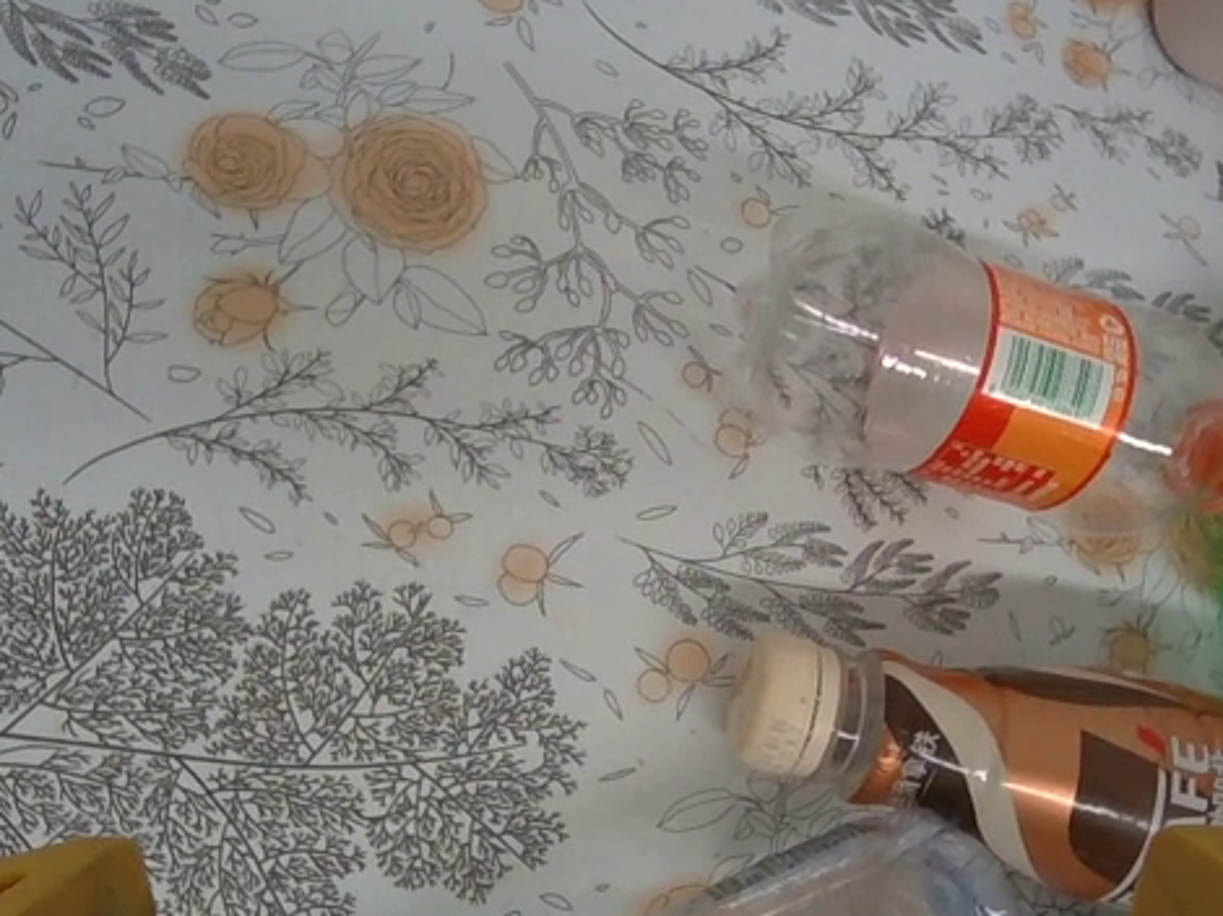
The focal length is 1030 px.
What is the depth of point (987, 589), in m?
0.291
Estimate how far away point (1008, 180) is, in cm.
32.6
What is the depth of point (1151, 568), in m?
0.309
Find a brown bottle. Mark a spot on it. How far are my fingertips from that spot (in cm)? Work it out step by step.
Where the fingertips would meet: at (641, 884), depth ≈ 9.3 cm
Brown bottle: at (1062, 768), depth ≈ 23.0 cm
Ahead = object depth - fingertip depth = 23.0 - 9.3 = 13.7 cm
Right of the fingertips ≈ 9.8 cm
Down from the fingertips ≈ 2.5 cm
Total distance = sqrt(ahead^2 + right^2 + down^2) = sqrt(13.7^2 + 9.8^2 + 2.5^2) = 17.0 cm
